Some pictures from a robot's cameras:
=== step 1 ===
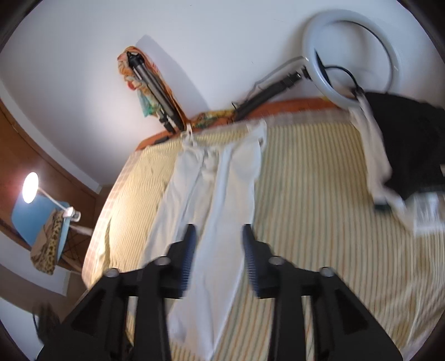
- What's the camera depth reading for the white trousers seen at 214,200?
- Roughly 297mm from the viewpoint.
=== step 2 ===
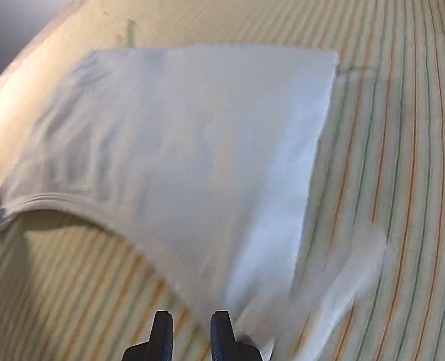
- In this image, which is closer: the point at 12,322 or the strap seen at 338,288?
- The strap seen at 338,288 is in front.
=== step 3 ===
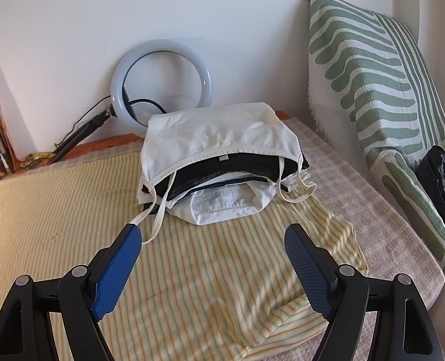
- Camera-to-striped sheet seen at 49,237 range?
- Around 285mm.
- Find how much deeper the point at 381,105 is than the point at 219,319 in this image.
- It's 210mm farther away.
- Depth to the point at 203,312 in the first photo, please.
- Roughly 188mm from the viewpoint.
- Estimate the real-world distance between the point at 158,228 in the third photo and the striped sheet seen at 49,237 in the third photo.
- It's about 208mm.
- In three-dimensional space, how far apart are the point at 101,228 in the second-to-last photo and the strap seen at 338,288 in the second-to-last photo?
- I'd say 139mm.
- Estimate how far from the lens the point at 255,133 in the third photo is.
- It's 345mm away.
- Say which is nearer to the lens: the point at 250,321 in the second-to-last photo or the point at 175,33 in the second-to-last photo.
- The nearer one is the point at 250,321 in the second-to-last photo.
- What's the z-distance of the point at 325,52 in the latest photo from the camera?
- It's about 475mm away.
